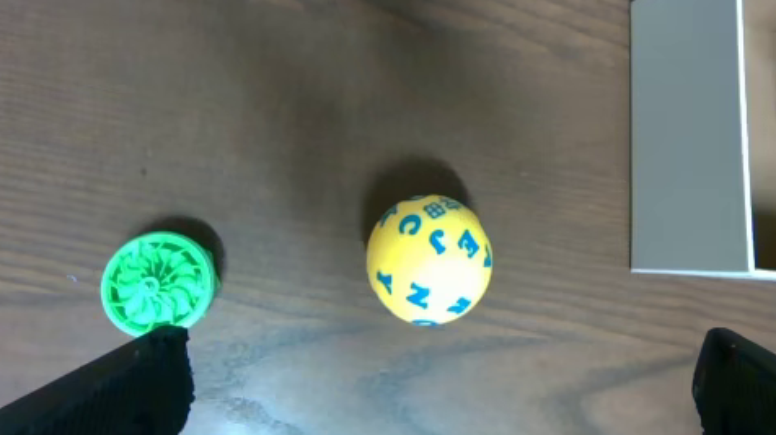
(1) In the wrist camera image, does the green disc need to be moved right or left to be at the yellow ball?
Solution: right
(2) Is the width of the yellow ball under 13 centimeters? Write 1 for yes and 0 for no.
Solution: 1
